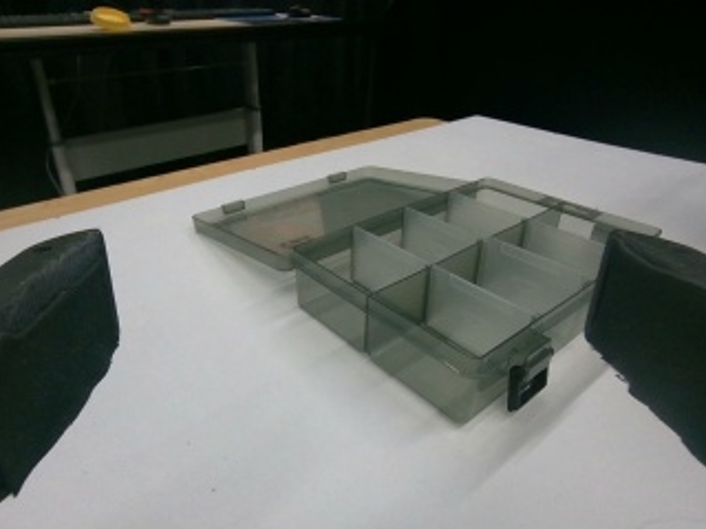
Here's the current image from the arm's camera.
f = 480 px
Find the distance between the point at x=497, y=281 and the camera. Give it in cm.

29.5 cm

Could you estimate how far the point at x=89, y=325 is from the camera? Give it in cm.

7.6 cm

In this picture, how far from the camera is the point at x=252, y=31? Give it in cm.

117.4 cm

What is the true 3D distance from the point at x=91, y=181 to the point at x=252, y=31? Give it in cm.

103.7 cm

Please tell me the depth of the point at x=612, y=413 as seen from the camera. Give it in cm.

23.2 cm

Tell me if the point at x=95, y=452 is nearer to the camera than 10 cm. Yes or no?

no

